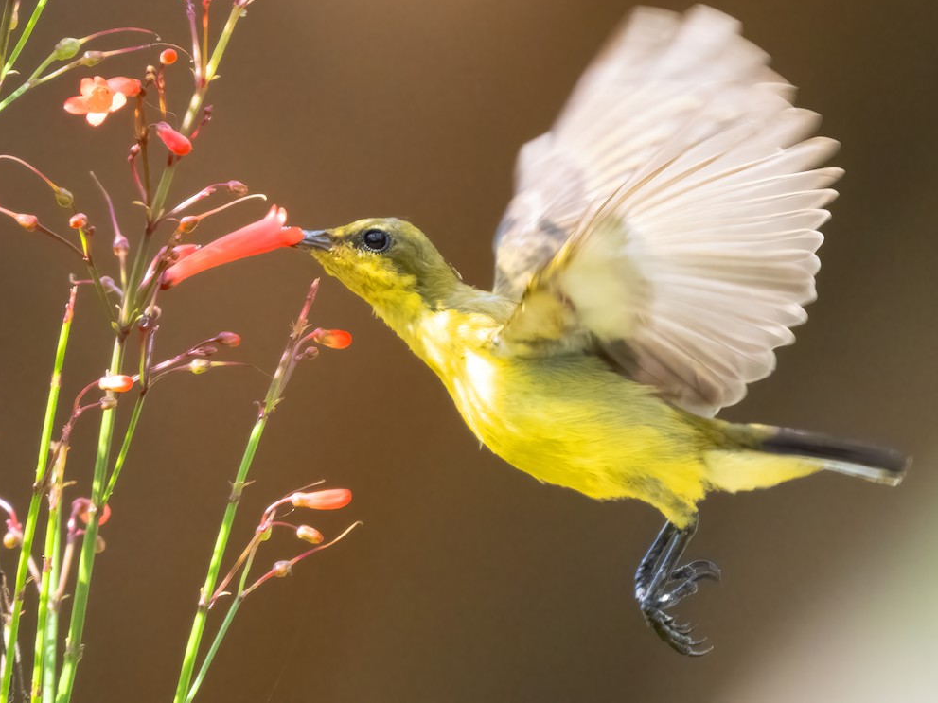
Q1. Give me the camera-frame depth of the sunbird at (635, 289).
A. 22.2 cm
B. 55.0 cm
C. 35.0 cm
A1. A

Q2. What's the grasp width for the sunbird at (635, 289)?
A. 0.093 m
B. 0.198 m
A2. A

